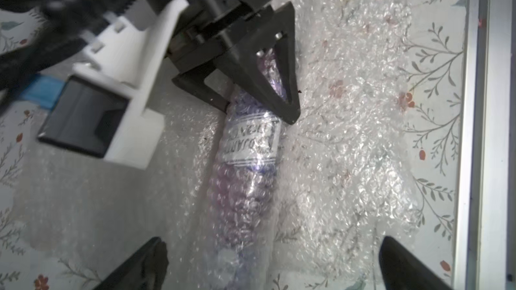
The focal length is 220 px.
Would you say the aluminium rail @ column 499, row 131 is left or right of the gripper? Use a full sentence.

The side of the gripper that the aluminium rail @ column 499, row 131 is on is the right.

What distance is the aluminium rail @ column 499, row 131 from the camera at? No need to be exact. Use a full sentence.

The distance from the camera to the aluminium rail @ column 499, row 131 is 20 cm.

